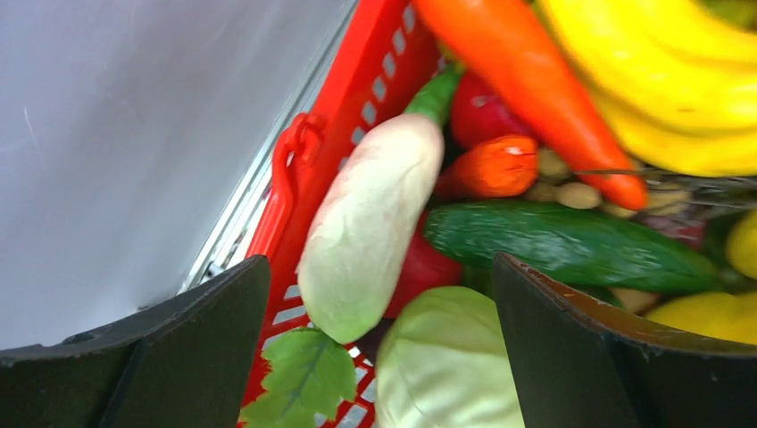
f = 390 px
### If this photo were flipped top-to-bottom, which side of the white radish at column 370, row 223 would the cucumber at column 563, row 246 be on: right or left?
right

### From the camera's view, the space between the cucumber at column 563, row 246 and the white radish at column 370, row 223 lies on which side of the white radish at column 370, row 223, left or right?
right

